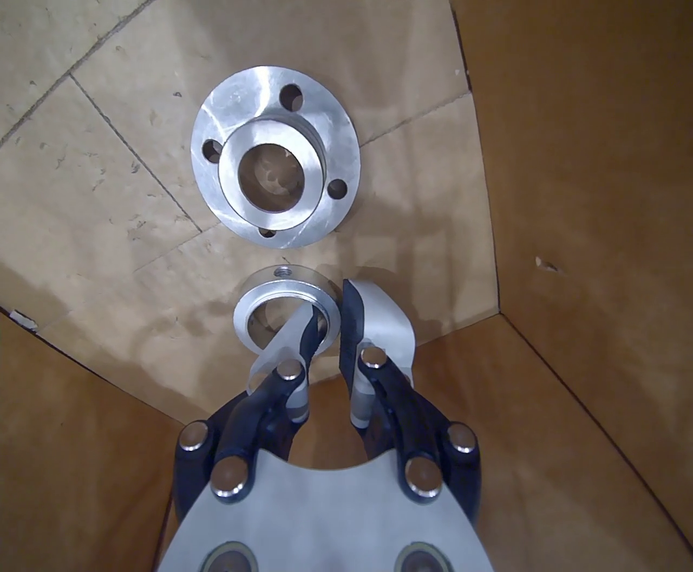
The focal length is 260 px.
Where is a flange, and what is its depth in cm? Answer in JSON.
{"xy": [266, 119], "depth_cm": 7.4}
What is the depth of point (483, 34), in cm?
6.3
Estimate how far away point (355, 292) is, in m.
0.109
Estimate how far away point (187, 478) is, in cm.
5.9
